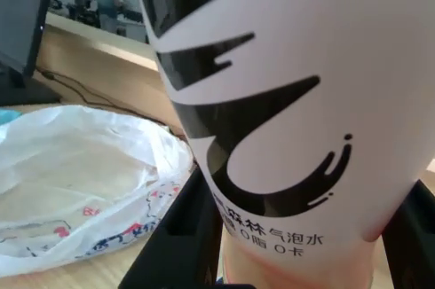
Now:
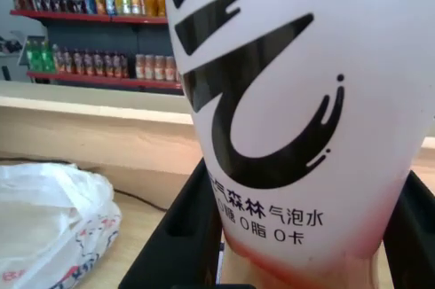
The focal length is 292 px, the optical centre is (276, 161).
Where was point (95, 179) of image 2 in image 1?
[180, 146]
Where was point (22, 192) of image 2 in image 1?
[120, 140]
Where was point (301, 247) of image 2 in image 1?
moved
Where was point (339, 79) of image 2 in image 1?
moved
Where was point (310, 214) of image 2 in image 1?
moved
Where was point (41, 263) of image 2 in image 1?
[111, 211]
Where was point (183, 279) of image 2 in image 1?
on the gripper
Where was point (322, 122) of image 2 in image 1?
moved
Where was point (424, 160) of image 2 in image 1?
out of view
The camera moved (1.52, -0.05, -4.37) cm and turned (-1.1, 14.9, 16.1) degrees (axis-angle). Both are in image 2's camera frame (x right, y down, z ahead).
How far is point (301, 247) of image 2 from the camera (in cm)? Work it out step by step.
In image 1: it moved, so can't triangulate
Depth by eye ≈ 7.9 cm
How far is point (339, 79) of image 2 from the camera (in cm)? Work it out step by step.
In image 1: it moved, so can't triangulate
Depth by eye ≈ 5.4 cm
